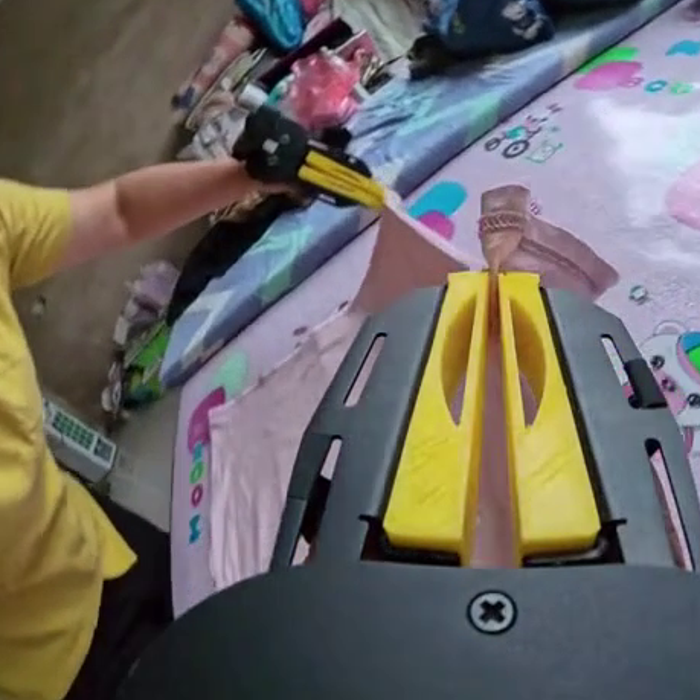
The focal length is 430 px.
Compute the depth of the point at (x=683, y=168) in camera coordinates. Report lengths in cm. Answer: Roughly 50.9 centimetres.
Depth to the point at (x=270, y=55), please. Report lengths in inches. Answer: Roughly 107.6 inches.
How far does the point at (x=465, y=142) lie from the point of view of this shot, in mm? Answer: Roughly 1027 millimetres.
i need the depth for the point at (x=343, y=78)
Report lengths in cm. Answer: Roughly 183.6 centimetres.
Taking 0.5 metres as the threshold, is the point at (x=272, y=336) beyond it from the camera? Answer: Yes.
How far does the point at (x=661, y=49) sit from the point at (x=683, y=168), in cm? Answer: Roughly 57.4 centimetres.
